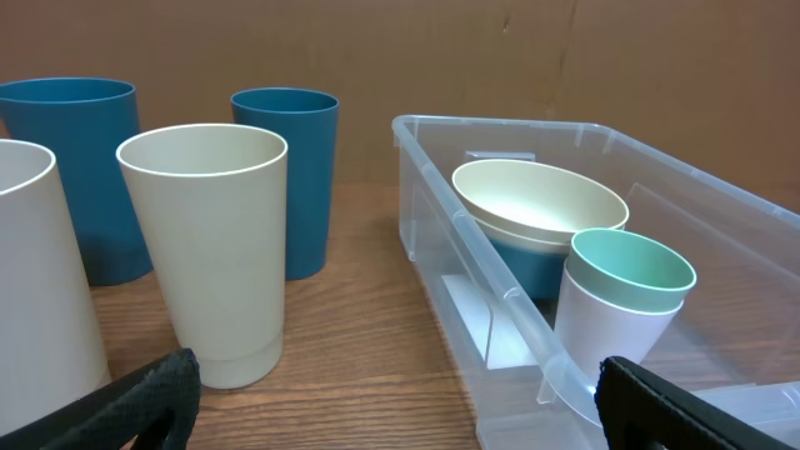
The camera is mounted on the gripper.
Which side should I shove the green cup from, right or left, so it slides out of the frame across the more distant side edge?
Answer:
right
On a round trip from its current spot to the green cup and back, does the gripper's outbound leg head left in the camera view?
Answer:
no
